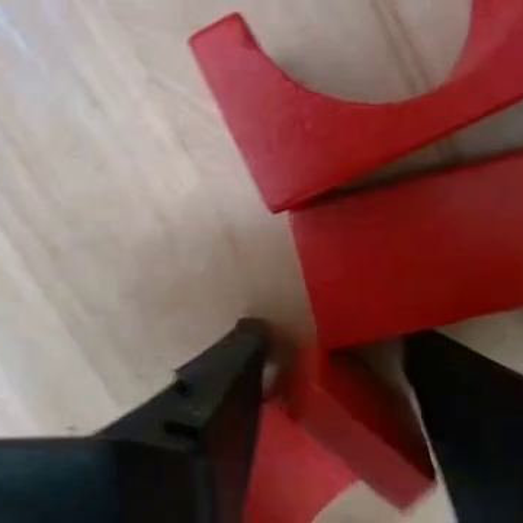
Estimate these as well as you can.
Measured from the fingertips, the flat red block located at 465,238 is 0.046 m away.
